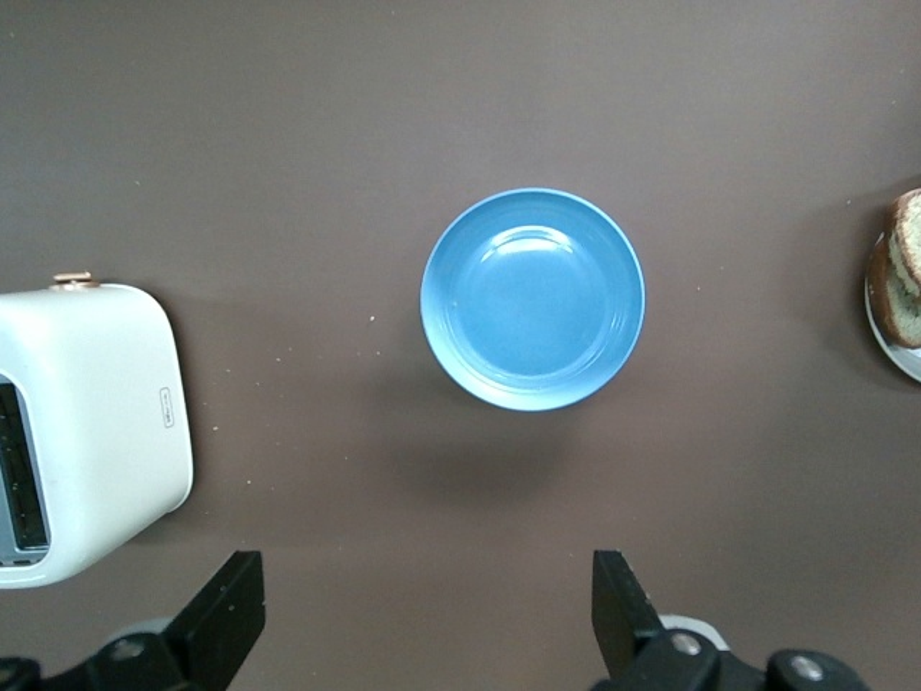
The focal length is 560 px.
Q: How far should the hand move laterally to line up with the white toaster at pixel (94, 421)?
A: Just about 27.7 cm to the left.
Q: The blue plate at pixel (536, 295) within 70 cm of the fingers' ends?
A: yep
Q: how far forward along the gripper's axis is the white toaster at pixel (94, 421) relative to the finger tips
A: 26.2 cm in the pointing direction.
